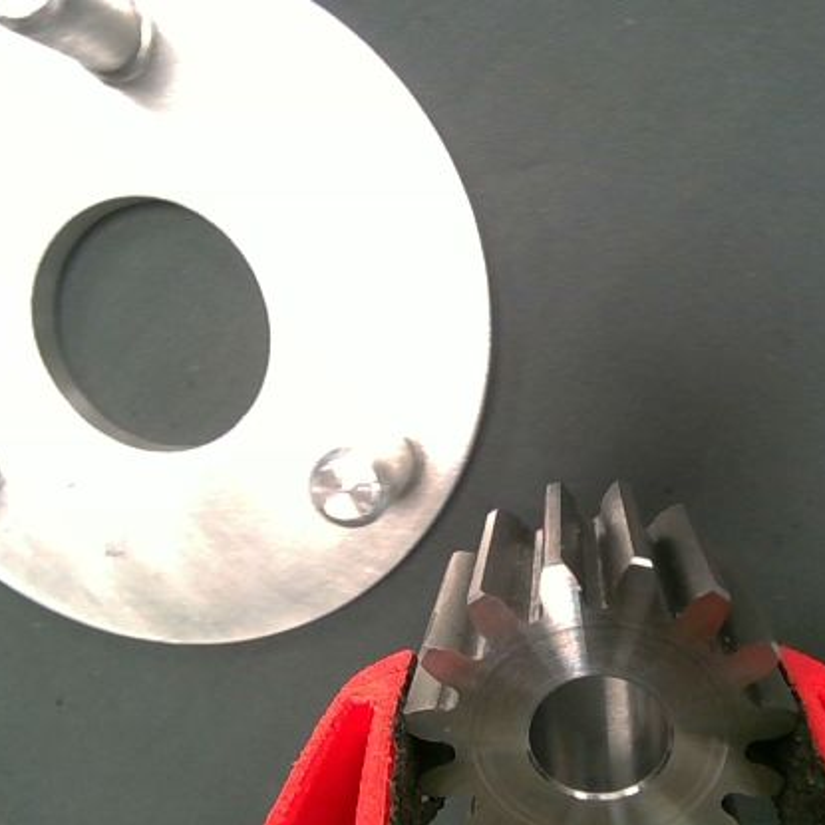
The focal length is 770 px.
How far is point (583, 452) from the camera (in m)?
0.15
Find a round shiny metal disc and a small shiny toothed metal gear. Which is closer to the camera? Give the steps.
Round shiny metal disc: pixel (263, 120), depth ≈ 13.5 cm
Small shiny toothed metal gear: pixel (589, 700), depth ≈ 8.5 cm
Depths: 8.5 < 13.5
Closer: small shiny toothed metal gear
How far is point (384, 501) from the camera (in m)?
0.13
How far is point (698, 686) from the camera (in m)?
0.08
